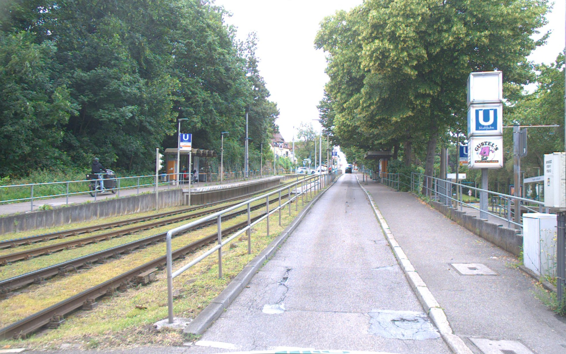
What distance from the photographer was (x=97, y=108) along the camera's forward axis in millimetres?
32111

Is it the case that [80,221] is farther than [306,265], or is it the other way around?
[80,221]

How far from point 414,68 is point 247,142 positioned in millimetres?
39799

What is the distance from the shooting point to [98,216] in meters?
19.7

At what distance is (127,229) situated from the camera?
57.2 ft

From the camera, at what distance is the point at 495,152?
1228cm

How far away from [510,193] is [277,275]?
16.4ft

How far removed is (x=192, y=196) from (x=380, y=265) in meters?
22.9

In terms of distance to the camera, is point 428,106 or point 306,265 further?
point 428,106

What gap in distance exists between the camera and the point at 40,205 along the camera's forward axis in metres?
19.4

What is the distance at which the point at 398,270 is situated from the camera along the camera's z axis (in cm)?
764

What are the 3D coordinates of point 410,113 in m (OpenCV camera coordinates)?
(4.93, -2.32, 19.15)

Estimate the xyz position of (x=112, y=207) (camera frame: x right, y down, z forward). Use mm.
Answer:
(-7673, 1409, 20813)

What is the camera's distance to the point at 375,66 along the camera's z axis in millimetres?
17574

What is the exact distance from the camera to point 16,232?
1499 centimetres

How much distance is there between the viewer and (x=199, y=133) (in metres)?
44.9

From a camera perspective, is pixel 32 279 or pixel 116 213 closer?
pixel 32 279

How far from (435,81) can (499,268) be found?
43.7 feet

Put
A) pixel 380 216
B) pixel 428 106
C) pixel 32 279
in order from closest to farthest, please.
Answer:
pixel 32 279, pixel 380 216, pixel 428 106

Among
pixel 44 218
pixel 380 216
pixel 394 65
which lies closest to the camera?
pixel 380 216

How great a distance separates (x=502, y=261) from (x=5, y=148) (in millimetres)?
22374

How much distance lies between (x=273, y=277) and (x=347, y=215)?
9384mm

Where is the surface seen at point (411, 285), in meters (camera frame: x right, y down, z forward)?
(1.76, 1.52, 6.80)
